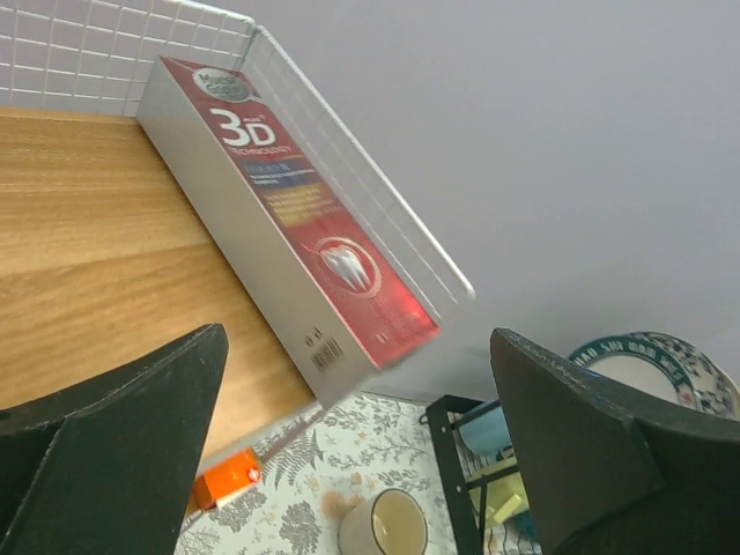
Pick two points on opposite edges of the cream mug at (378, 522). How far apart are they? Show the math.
Real size ≈ 11.2 cm
Opposite edges: (341, 522), (426, 522)
Size in pixels = 426 - 341 = 85 px
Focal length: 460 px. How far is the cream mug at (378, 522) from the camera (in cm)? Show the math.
Depth = focal length · real size / size in pixels = 460 · 11.2 / 85 = 60.6 cm
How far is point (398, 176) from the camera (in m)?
0.476
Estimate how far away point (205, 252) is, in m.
0.222
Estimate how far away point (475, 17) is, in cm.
36.9
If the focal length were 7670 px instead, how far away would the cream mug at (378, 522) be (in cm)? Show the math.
Depth = focal length · real size / size in pixels = 7670 · 11.2 / 85 = 1010.6 cm
